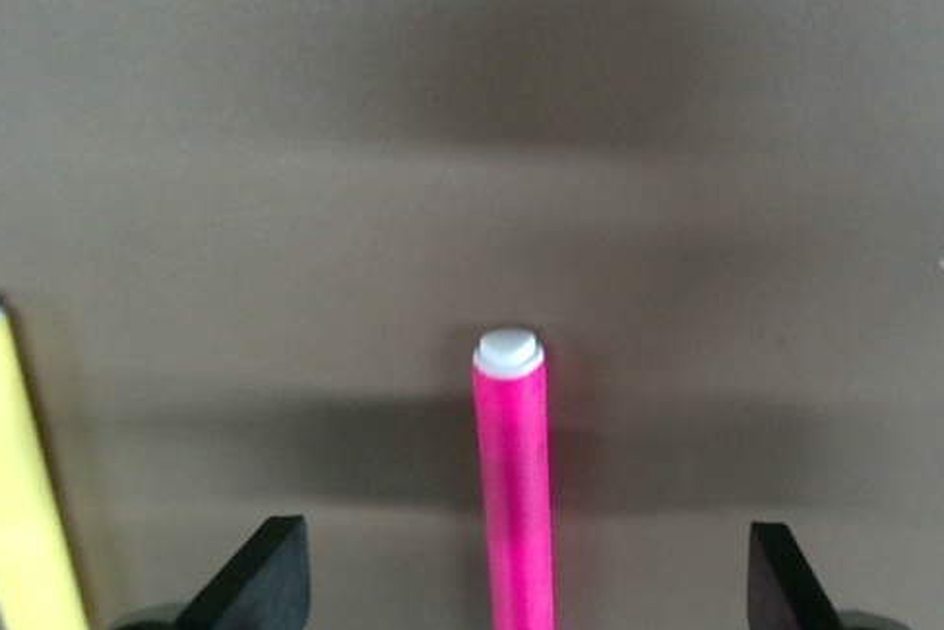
Q1. What distance lies between the magenta pen at pixel (514, 514) and the tips of the gripper? (in m) Leave out the unit.
A1. 0.013

Q2. In the direction the gripper is pointing, how far off is the yellow pen at pixel (12, 495)? (in m) Leave out the unit.
A2. 0.012

Q3. Gripper needs to face the yellow pen at pixel (12, 495). What's the shift across and up/down? (in m)
A3. left 0.123, then up 0.004

